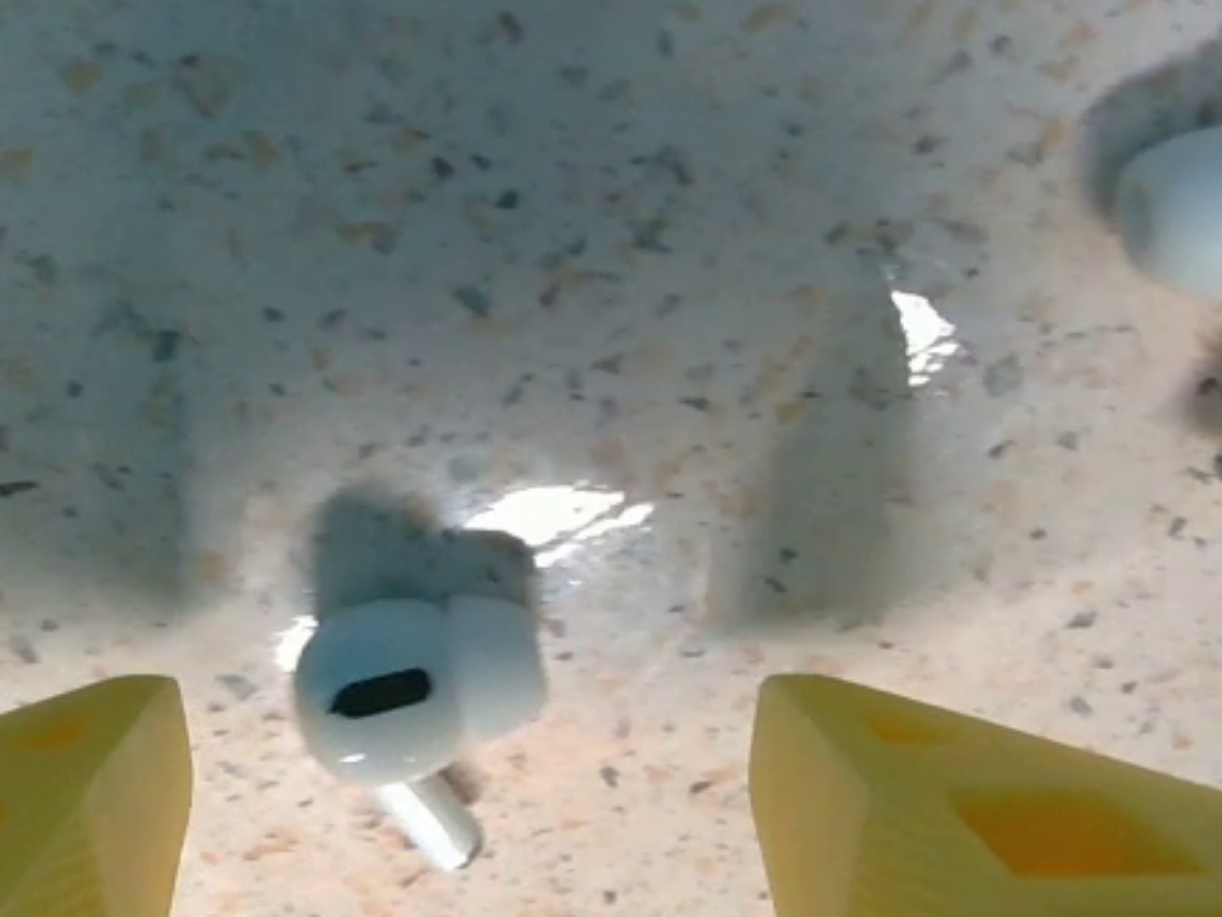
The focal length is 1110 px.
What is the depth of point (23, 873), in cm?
6.2
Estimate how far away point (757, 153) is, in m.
0.085
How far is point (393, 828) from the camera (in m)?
0.113
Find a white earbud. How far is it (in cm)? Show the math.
Position in the image: (402, 684)
Edges: (300, 657), (486, 739)
Span in pixels = √((486 - 300)² + (739 - 657)²) = 203 px
True span ≈ 1.8 cm
Distance from the camera = focal length × true span / span in pixels = 1110 × 1.8 / 203 = 9.8 cm
